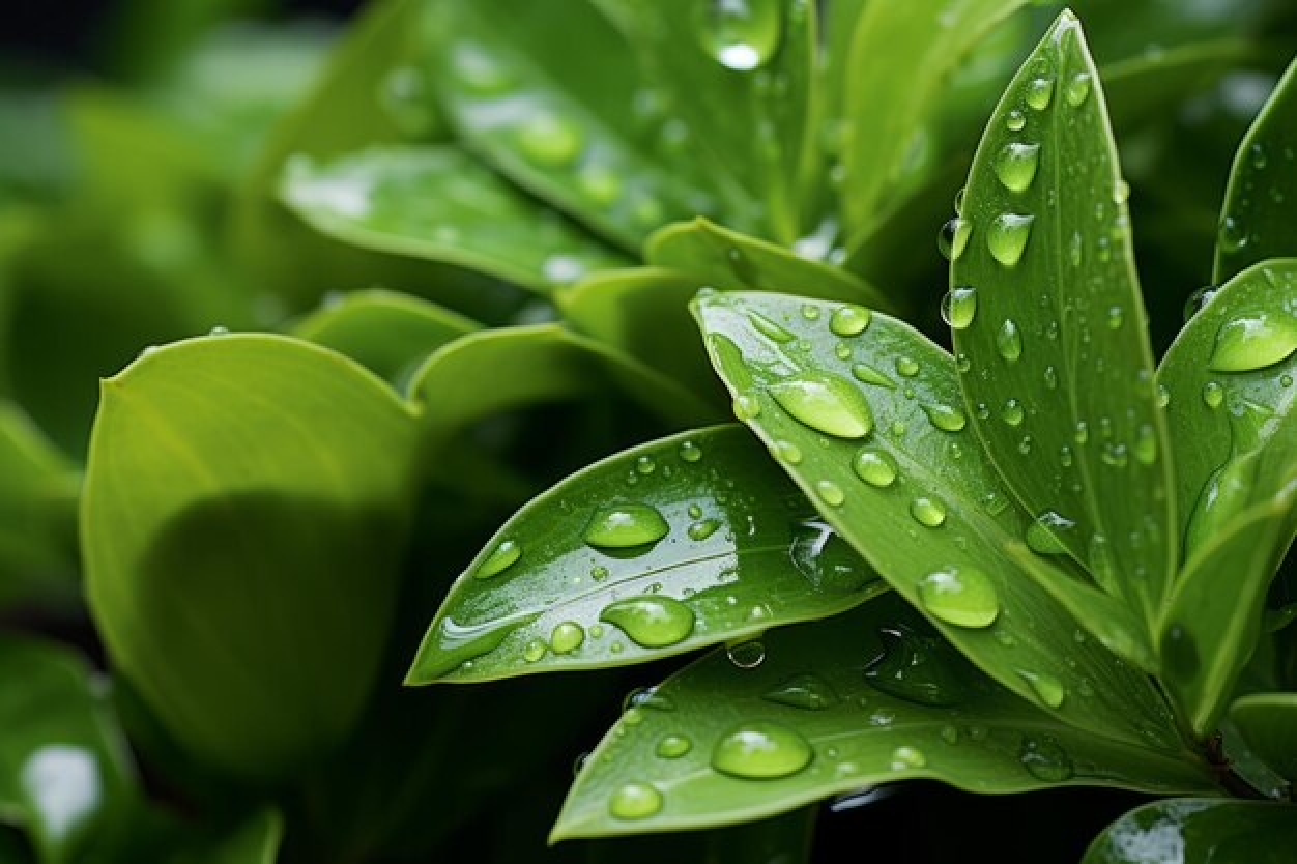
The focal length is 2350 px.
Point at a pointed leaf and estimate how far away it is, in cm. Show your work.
Position in the image: (838, 734)
Endpoints: (589, 759), (1204, 765)
Size in pixels = sqrt((1204 - 589)^2 + (765 - 759)^2) = 615 px
True size: about 4.9 cm
Depth = focal length * true size / size in pixels = 2350 * 4.9 / 615 = 18.7 cm
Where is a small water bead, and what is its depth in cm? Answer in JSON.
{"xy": [825, 405], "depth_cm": 19.0}
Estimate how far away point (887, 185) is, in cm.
22.8
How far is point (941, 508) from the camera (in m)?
0.190
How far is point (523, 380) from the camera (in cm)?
22.8
